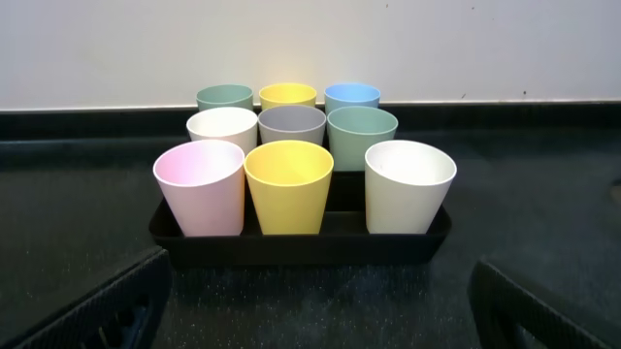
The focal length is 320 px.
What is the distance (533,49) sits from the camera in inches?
18.27

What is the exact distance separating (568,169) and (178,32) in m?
0.561

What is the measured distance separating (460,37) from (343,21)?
17.2 cm

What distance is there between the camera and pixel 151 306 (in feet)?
0.289

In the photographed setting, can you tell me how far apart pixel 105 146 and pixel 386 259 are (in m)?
0.432

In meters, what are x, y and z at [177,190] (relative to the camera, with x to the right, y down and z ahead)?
(-0.094, 0.011, 0.233)

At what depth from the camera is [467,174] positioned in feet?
1.352

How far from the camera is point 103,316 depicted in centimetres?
6.8

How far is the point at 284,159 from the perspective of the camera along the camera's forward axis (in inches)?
11.56

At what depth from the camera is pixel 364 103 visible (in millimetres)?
388

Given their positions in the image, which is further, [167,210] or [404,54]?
[404,54]

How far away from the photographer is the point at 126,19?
1.343 ft

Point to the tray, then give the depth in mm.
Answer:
(302, 248), 265 mm

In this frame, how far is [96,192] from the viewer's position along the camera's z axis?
37.4 cm

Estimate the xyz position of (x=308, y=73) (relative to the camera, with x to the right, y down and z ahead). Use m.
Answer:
(0.007, -0.149, 0.457)

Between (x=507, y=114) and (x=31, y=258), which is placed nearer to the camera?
(x=31, y=258)

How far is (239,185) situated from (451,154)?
1.089ft

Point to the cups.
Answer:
[290, 184]

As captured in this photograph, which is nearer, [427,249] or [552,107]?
[427,249]
